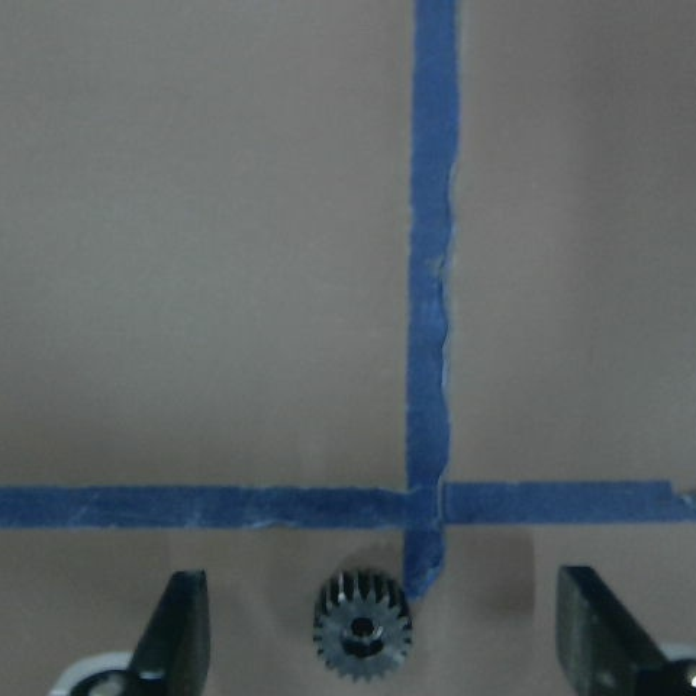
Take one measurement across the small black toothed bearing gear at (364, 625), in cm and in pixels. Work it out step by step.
Real size ≈ 2.2 cm
Opposite edges: (313, 625), (411, 625)
Size in pixels = 411 − 313 = 98 px
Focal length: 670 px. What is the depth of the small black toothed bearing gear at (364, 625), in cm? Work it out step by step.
Depth = focal length × real size / size in pixels = 670 × 2.2 / 98 = 15.0 cm
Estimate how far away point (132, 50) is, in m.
0.140
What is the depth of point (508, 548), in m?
0.154
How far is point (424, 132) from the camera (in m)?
0.141
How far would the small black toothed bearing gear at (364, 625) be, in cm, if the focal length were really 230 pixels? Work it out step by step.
Depth = focal length × real size / size in pixels = 230 × 2.2 / 98 = 5.2 cm
